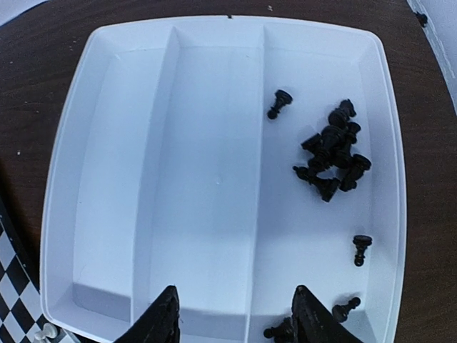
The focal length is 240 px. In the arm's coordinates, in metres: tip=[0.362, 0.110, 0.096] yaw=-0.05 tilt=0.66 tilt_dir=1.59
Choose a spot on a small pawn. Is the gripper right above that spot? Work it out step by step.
Small pawn: at (362, 241)
Where the gripper would land: (241, 268)
Offset right in the image ≈ 0.093 m
Offset up in the image ≈ 0.016 m
Image right, in the arm's axes = (cos(yaw), sin(yaw)) = (cos(-0.05), sin(-0.05)) = (0.999, -0.050)
Image up, in the arm's axes = (-sin(yaw), cos(yaw)) = (0.050, 0.999)
Move = offset right · image right + offset up · image up = 0.093 · (0.999, -0.050) + 0.016 · (0.050, 0.999) = (0.094, 0.011) m
New position = tip + move = (0.362, 0.110) + (0.094, 0.011) = (0.456, 0.121) m
Length of the move = √(0.094² + 0.011²) = 0.095 m
Lined up (within 0.02 m)? 0.095 ≥ 0.02, so no
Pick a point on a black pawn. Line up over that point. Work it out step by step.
Black pawn: at (284, 99)
Where the gripper would land: (241, 268)
Offset right in the image ≈ 0.039 m
Offset up in the image ≈ 0.130 m
Image right, in the arm's axes = (cos(yaw), sin(yaw)) = (cos(-0.05), sin(-0.05)) = (0.999, -0.050)
Image up, in the arm's axes = (-sin(yaw), cos(yaw)) = (0.050, 0.999)
Move = offset right · image right + offset up · image up = 0.039 · (0.999, -0.050) + 0.130 · (0.050, 0.999) = (0.045, 0.128) m
New position = tip + move = (0.362, 0.110) + (0.045, 0.128) = (0.407, 0.238) m
Length of the move = √(0.045² + 0.128²) = 0.136 m
Lined up before moving (within 0.02 m)? 0.136 ≥ 0.02, so no
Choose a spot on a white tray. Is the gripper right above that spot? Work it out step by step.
White tray: at (175, 189)
Where the gripper would land: (241, 268)
Offset right in the image ≈ -0.050 m
Offset up in the image ≈ 0.062 m
Image right, in the arm's axes = (cos(yaw), sin(yaw)) = (cos(-0.05), sin(-0.05)) = (0.999, -0.050)
Image up, in the arm's axes = (-sin(yaw), cos(yaw)) = (0.050, 0.999)
Move = offset right · image right + offset up · image up = -0.050 · (0.999, -0.050) + 0.062 · (0.050, 0.999) = (-0.047, 0.064) m
New position = tip + move = (0.362, 0.110) + (-0.047, 0.064) = (0.315, 0.174) m
Length of the move = √((-0.047)² + 0.064²) = 0.079 m
Lined up (within 0.02 m)? 0.079 ≥ 0.02, so no
